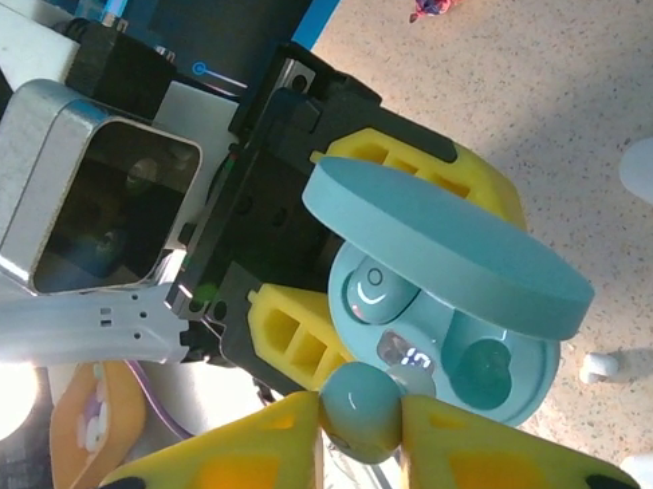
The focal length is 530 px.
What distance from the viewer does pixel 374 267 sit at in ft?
0.420

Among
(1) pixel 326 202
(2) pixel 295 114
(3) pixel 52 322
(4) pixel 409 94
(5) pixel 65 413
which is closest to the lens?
(1) pixel 326 202

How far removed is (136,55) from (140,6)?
0.555m

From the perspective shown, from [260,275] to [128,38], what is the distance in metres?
0.073

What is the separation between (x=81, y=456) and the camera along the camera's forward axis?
905 mm

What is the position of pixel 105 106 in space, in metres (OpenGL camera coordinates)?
(-0.048, 0.030, -0.116)

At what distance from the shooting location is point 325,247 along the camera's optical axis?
18.3cm

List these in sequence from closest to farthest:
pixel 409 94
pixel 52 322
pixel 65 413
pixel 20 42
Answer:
pixel 20 42
pixel 52 322
pixel 409 94
pixel 65 413

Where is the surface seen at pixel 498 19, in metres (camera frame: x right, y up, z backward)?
(0.153, 0.201, -0.452)

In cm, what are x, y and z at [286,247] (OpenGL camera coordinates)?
(-1.3, -0.1, -17.4)

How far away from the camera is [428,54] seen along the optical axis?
0.507 m

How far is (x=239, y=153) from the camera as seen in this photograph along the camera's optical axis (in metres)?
0.163

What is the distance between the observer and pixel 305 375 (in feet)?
0.472

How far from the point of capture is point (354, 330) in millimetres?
132

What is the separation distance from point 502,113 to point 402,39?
0.158 meters

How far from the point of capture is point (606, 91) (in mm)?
373

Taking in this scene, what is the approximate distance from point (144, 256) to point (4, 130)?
42 mm

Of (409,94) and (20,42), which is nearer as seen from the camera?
(20,42)

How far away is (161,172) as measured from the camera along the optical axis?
0.416 feet

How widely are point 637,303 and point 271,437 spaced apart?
1.127 ft

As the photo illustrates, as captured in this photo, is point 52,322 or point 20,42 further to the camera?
point 52,322

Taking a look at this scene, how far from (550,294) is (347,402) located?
0.037 m

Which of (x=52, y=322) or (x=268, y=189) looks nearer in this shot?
(x=268, y=189)
